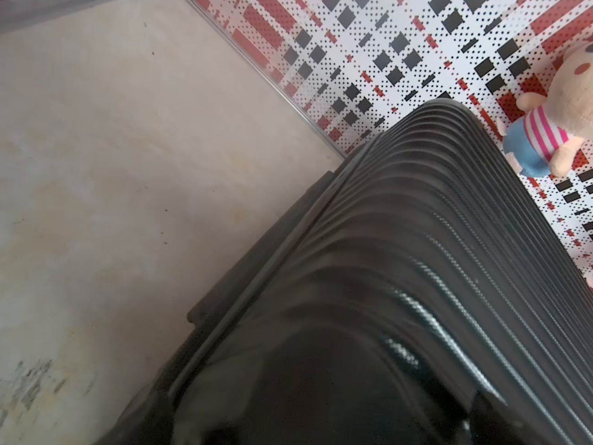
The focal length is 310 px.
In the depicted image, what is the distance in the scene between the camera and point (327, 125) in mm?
579

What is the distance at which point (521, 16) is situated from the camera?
0.390m

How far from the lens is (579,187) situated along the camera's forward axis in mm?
502

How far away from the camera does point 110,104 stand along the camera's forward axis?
1.038ft

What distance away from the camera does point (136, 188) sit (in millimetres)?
295

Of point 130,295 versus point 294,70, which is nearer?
point 130,295

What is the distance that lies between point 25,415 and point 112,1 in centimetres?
39.2

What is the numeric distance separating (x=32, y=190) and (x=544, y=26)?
0.580 m

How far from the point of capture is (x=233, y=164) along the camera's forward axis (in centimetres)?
38.2

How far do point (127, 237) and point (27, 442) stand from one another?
5.36 inches

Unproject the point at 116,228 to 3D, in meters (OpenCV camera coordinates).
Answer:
(-0.148, 0.005, 0.269)

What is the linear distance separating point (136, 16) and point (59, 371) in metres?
0.368

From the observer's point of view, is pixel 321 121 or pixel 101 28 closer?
pixel 101 28

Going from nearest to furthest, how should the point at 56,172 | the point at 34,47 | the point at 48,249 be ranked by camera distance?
the point at 48,249 → the point at 56,172 → the point at 34,47

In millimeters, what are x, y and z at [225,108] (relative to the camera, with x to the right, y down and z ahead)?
(-90, -137, 415)

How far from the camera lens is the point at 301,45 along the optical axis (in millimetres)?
501

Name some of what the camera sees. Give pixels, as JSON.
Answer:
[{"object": "suitcase", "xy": [447, 270]}]

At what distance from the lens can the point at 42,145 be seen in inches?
10.39
